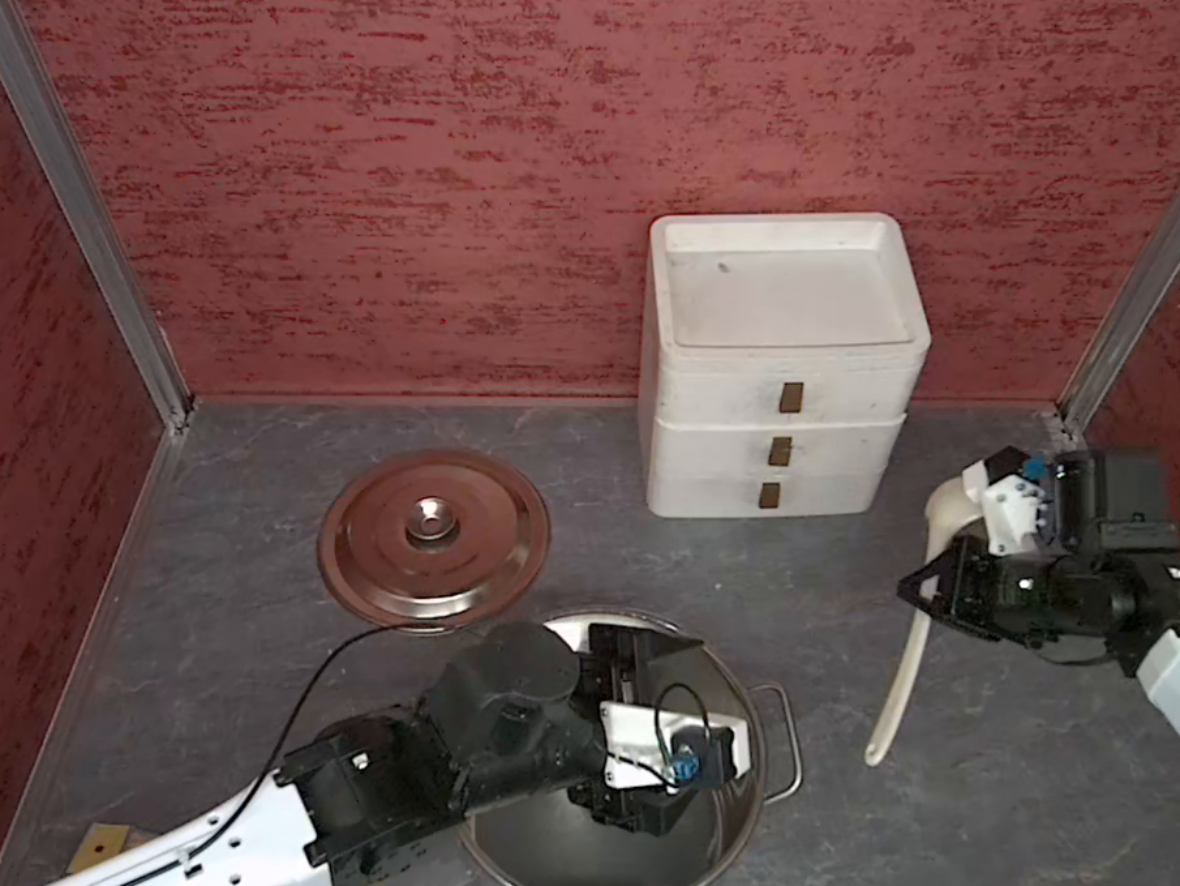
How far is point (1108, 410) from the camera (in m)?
1.219
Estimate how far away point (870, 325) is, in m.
0.973
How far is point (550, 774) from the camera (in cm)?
56.8
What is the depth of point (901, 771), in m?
0.922
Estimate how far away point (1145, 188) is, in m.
1.031
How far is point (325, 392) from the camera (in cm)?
126.4
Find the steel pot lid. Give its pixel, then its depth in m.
(421, 542), 1.080 m
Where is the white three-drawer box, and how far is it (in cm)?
(781, 356), 93.3 cm
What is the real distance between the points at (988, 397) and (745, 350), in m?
0.501
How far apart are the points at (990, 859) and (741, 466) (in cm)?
45.4
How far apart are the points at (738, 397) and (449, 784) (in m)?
0.572
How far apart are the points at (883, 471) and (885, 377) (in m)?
0.156
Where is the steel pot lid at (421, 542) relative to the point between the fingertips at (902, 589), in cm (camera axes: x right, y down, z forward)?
-45.6, -2.5, 28.0
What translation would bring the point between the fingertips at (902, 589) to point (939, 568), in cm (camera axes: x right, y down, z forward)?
1.5, -2.1, -4.3
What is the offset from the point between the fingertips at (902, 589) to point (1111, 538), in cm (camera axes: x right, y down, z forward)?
6.7, -5.3, -19.7
